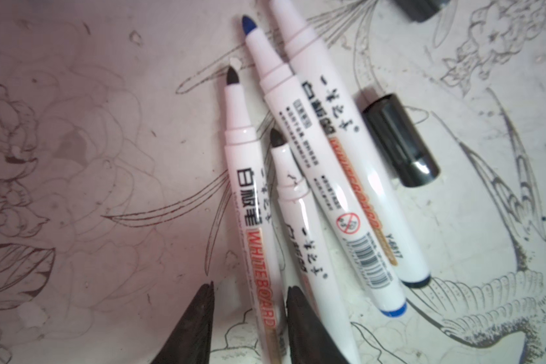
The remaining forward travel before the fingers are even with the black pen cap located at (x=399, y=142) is 2 centimetres.
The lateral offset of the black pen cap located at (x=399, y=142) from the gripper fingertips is 6 centimetres to the right.
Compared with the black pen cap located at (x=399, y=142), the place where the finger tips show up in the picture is lower.
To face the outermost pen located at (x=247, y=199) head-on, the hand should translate 0 centimetres to the left and 4 centimetres up.
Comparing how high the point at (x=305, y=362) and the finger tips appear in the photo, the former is lower.
